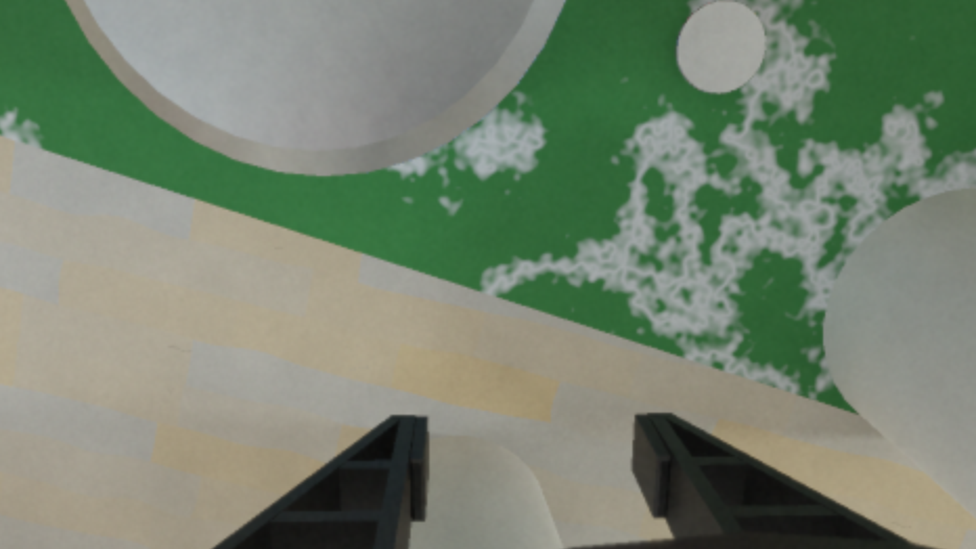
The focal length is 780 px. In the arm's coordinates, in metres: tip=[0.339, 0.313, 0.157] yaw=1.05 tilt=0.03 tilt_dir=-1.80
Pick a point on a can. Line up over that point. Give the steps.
Can: at (317, 24)
Where the gripper would land: (510, 265)
Error right in the picture ≈ -0.029 m
Error up in the picture ≈ 0.059 m
Picture right, in the arm's axes = (cos(yaw), sin(yaw)) = (cos(1.05), sin(1.05)) = (0.498, 0.867)
Picture up, in the arm's axes = (-sin(yaw), cos(yaw)) = (-0.867, 0.498)
Move = error right × picture right + error up × picture up = -0.029 × (0.498, 0.867) + 0.059 × (-0.867, 0.498) = (-0.066, 0.004) m
Target = tip + move = (0.339, 0.313) + (-0.066, 0.004) = (0.273, 0.317) m
Length of the move = √((-0.066)² + 0.004²) = 0.066 m
Lined up before the move (within 0.02 m)? 0.066 ≥ 0.02, so no
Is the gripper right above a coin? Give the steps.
Coin: at (721, 47)
Where the gripper would land: (510, 265)
Error right in the picture ≈ 0.055 m
Error up in the picture ≈ 0.060 m
Picture right, in the arm's axes = (cos(yaw), sin(yaw)) = (cos(1.05), sin(1.05)) = (0.498, 0.867)
Picture up, in the arm's axes = (-sin(yaw), cos(yaw)) = (-0.867, 0.498)
Move = error right × picture right + error up × picture up = 0.055 × (0.498, 0.867) + 0.060 × (-0.867, 0.498) = (-0.025, 0.078) m
Target = tip + move = (0.339, 0.313) + (-0.025, 0.078) = (0.314, 0.391) m
Length of the move = √((-0.025)² + 0.078²) = 0.082 m
Lined up (within 0.02 m)? 0.082 ≥ 0.02, so no
